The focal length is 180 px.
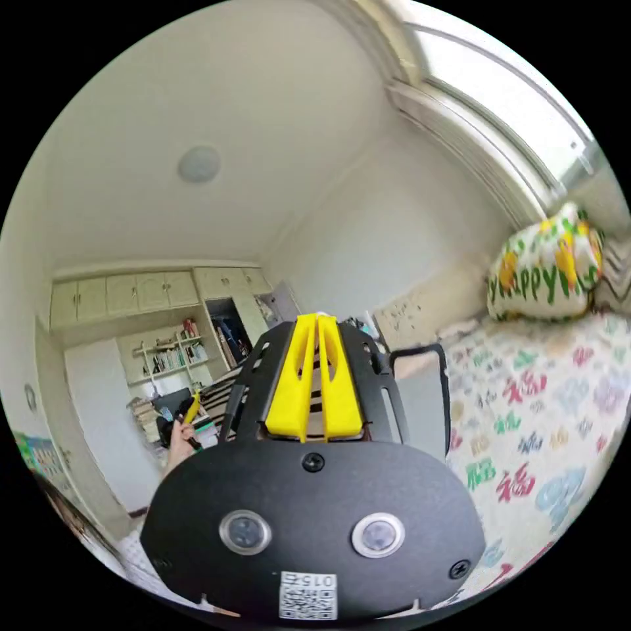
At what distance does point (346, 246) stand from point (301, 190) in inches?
38.33

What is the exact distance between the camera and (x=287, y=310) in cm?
303.1

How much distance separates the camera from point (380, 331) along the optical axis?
7.171 ft

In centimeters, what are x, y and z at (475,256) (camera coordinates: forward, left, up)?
(143.1, -164.6, 66.4)

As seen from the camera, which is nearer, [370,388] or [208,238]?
[370,388]

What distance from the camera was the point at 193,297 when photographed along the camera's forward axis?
7.022ft

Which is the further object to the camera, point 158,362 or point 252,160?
point 158,362

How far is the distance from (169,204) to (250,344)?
1970mm

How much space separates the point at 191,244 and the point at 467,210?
326.7 cm

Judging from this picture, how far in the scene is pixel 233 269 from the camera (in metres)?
2.744

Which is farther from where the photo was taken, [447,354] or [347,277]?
[347,277]

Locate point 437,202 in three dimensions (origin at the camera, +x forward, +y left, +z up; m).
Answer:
(1.548, -1.339, 1.316)

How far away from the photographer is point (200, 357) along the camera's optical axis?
7.423 ft

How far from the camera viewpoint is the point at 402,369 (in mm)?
1456

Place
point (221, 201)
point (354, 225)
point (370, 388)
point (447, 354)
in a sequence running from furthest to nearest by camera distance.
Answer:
point (354, 225)
point (221, 201)
point (447, 354)
point (370, 388)

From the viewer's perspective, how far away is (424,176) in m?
1.551

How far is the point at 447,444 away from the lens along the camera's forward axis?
1.570 ft

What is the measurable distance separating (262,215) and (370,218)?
4.627ft

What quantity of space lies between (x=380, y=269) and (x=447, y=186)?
130.7 cm

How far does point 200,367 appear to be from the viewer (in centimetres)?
226.8

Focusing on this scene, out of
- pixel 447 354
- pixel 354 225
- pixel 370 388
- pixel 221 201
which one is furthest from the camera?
pixel 354 225

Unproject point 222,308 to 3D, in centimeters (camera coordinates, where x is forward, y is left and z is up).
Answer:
(255.6, 141.3, 18.4)

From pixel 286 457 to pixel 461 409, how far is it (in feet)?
3.058
